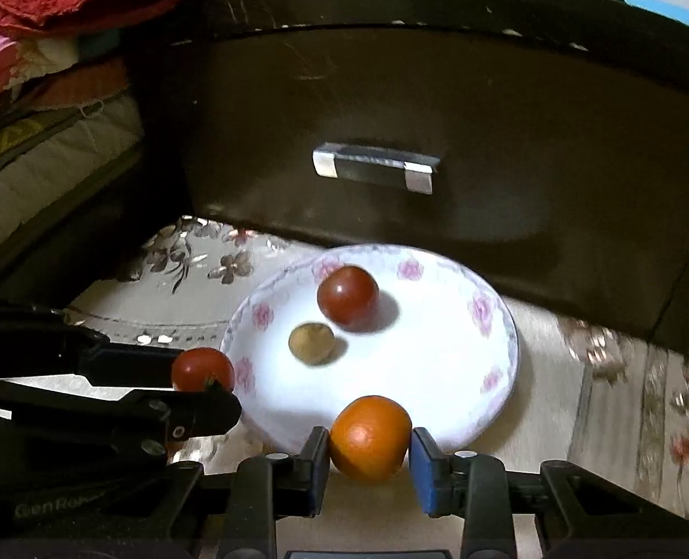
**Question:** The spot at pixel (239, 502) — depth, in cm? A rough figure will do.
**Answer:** I'd say 7 centimetres.

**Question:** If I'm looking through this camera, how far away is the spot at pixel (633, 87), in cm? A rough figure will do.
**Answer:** About 17 centimetres.

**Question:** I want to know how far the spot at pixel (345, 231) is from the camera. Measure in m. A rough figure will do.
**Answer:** The camera is 0.35 metres from the spot at pixel (345, 231).

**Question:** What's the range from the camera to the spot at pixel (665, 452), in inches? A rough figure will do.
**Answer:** 7 inches or so.

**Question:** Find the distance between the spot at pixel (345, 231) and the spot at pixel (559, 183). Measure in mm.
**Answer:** It's about 176 millimetres.

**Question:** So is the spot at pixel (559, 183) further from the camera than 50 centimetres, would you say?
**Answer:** No

